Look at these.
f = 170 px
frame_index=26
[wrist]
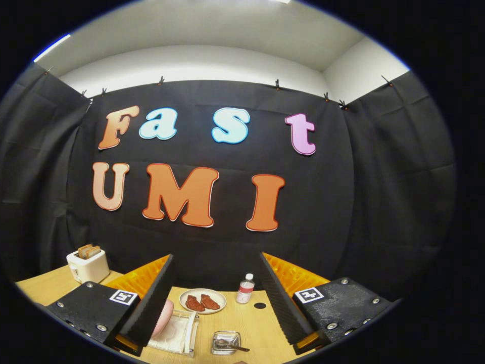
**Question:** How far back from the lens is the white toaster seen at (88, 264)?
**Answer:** 0.337 meters

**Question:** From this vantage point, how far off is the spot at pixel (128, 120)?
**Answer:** 0.750 meters

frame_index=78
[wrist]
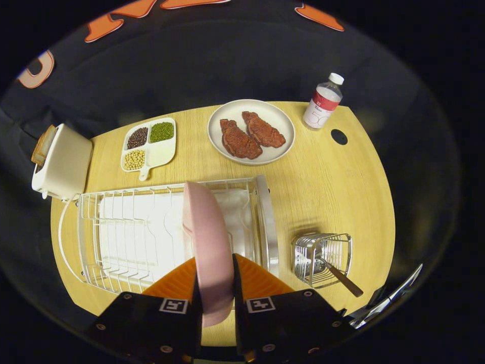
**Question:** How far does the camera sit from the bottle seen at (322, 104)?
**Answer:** 0.284 meters

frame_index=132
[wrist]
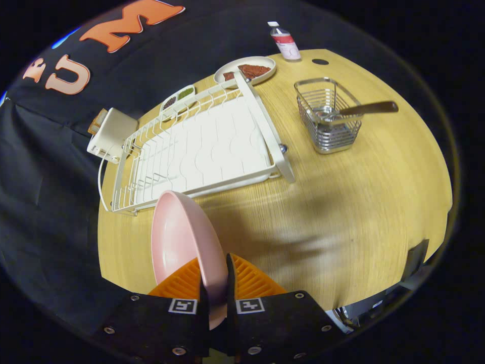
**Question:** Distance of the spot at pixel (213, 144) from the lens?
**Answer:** 0.333 meters

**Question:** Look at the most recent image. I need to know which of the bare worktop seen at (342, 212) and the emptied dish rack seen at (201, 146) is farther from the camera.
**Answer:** the emptied dish rack

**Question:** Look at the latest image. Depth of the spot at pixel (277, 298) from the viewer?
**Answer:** 0.064 meters

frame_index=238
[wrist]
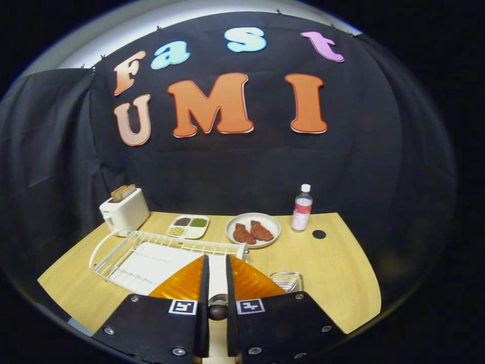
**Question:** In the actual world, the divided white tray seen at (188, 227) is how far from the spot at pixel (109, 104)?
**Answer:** 0.936 meters

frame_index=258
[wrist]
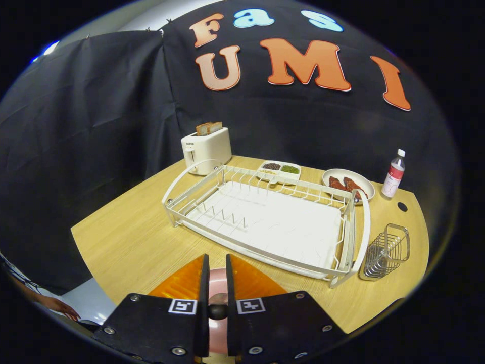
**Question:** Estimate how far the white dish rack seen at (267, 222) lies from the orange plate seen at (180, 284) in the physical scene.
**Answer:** 0.296 meters

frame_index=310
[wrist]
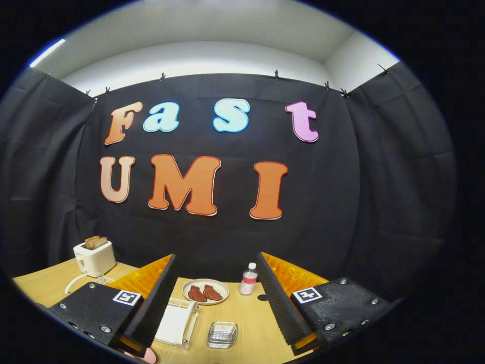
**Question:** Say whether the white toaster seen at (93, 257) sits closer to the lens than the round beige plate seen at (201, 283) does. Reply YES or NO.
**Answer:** YES

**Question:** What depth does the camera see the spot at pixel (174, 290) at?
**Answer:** 0.487 meters

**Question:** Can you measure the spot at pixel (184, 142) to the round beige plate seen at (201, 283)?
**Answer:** 0.769 meters

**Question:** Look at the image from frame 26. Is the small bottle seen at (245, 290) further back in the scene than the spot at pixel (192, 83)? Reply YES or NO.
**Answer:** NO

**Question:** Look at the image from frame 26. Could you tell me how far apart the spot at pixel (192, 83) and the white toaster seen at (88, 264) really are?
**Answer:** 1.241 meters

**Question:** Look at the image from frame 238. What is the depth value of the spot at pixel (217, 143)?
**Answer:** 0.662 meters

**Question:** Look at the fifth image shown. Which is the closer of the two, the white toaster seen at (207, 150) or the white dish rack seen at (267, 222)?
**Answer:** the white dish rack

